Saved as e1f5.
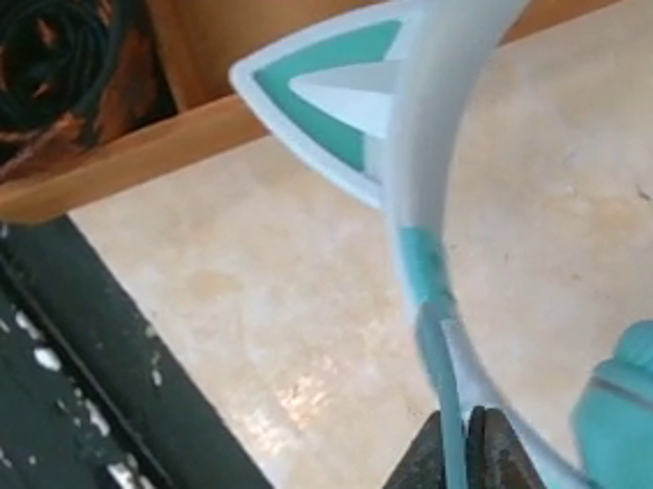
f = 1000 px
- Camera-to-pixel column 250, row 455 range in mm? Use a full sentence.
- By my estimate, pixel column 250, row 455 is 424 millimetres from the camera.
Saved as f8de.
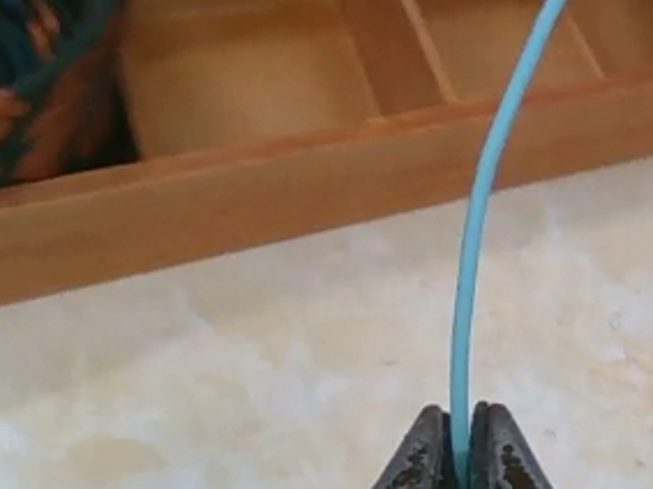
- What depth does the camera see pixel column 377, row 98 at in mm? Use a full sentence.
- The camera is separated from pixel column 377, row 98 by 332 millimetres.
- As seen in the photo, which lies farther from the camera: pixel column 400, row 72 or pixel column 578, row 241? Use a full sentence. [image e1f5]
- From the camera's viewpoint, the farther of pixel column 400, row 72 and pixel column 578, row 241 is pixel column 578, row 241.
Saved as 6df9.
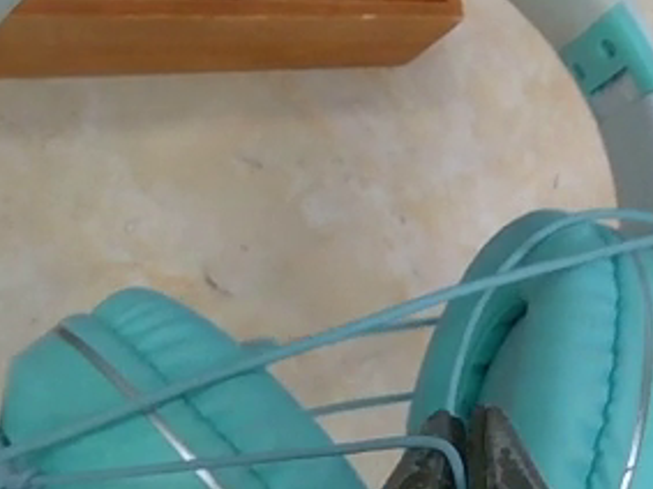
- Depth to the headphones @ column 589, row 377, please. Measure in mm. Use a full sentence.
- The distance from the camera to the headphones @ column 589, row 377 is 183 millimetres.
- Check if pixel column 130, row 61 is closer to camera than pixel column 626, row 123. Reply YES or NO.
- NO.
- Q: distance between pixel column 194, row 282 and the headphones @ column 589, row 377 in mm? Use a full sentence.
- Pixel column 194, row 282 and the headphones @ column 589, row 377 are 203 millimetres apart.
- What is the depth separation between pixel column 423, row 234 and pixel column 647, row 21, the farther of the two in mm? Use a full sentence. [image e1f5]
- The distance from the camera to pixel column 647, row 21 minus the distance to pixel column 423, row 234 comes out to 174 millimetres.
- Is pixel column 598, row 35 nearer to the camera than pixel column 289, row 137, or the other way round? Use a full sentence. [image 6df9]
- In the comparison between pixel column 289, row 137 and pixel column 598, row 35, the closer to the camera is pixel column 598, row 35.
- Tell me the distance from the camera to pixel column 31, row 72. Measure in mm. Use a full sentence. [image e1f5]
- The estimated depth of pixel column 31, row 72 from the camera is 408 millimetres.
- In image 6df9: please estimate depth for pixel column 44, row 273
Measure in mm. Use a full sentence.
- In camera coordinates, pixel column 44, row 273 has a depth of 343 millimetres.
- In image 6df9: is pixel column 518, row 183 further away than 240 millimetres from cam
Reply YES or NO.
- YES.
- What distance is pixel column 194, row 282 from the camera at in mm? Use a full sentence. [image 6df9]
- Pixel column 194, row 282 lies at roughly 363 millimetres from the camera.
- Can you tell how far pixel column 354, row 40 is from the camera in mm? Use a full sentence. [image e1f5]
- Pixel column 354, row 40 is at a depth of 236 millimetres.
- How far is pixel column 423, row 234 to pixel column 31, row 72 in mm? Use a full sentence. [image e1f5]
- Pixel column 423, row 234 and pixel column 31, row 72 are 237 millimetres apart.
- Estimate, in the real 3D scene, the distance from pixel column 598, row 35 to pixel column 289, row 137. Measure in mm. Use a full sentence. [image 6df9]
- Measured point to point, pixel column 598, row 35 and pixel column 289, row 137 are 182 millimetres apart.
